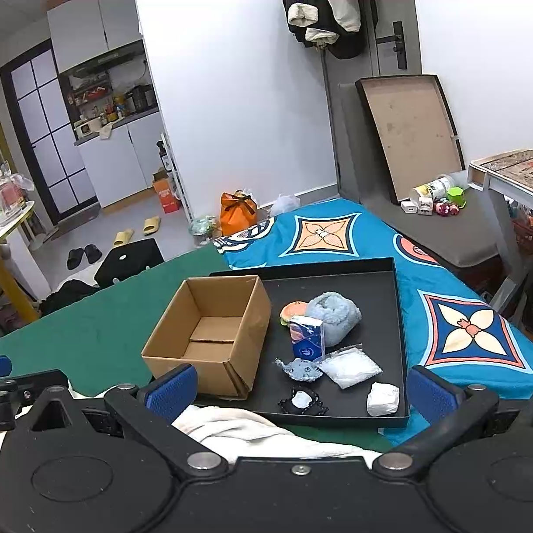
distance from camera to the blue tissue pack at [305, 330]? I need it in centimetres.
48.9
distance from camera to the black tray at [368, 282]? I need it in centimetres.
64.2
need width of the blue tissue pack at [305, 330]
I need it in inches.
2.0
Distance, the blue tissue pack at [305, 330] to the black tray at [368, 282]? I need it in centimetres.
21.3
